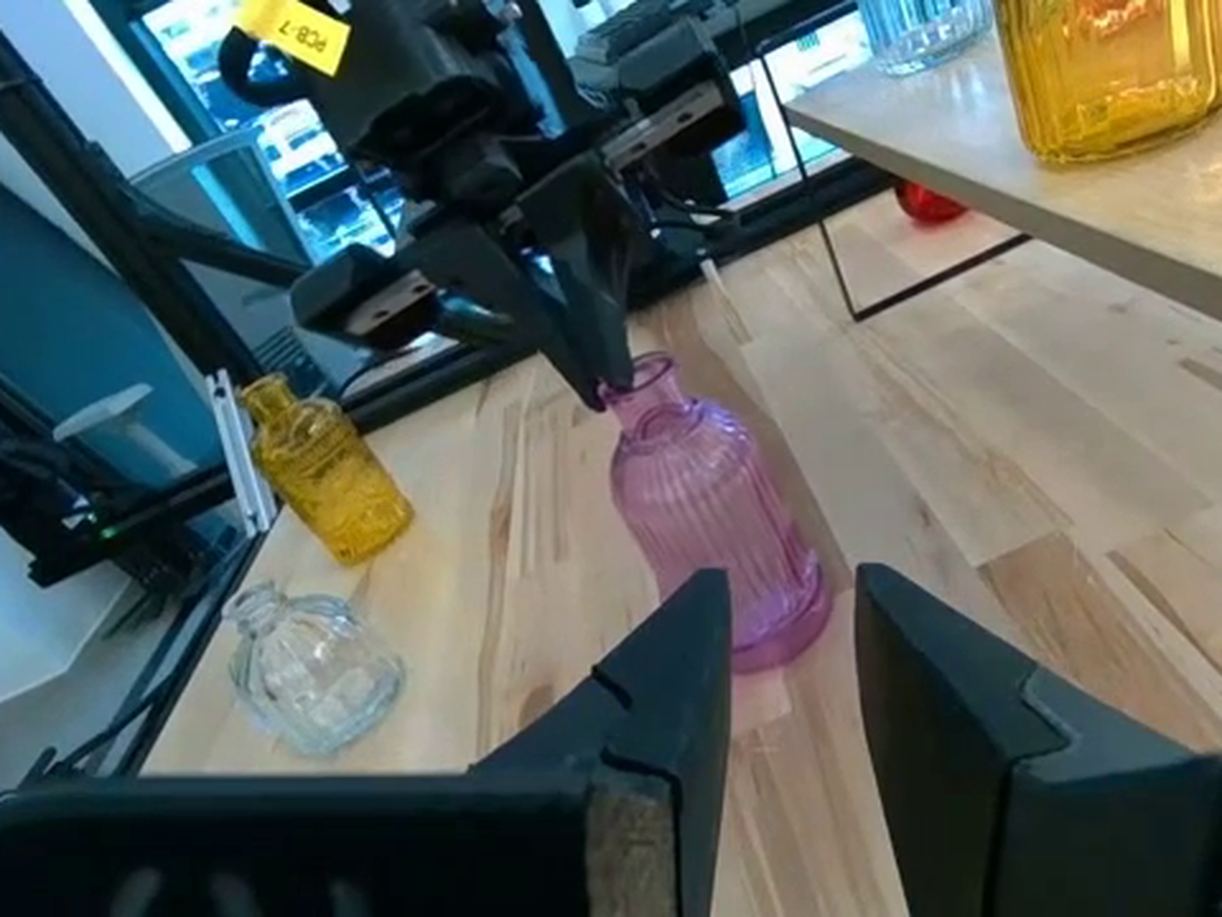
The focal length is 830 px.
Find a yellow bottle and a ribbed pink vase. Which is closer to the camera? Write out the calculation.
Yellow bottle: pixel (311, 457), depth ≈ 52.8 cm
Ribbed pink vase: pixel (696, 497), depth ≈ 28.3 cm
Comparison: 28.3 < 52.8
Closer to the camera: ribbed pink vase
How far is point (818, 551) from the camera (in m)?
0.379
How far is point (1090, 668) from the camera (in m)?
0.276
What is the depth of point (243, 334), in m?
0.709
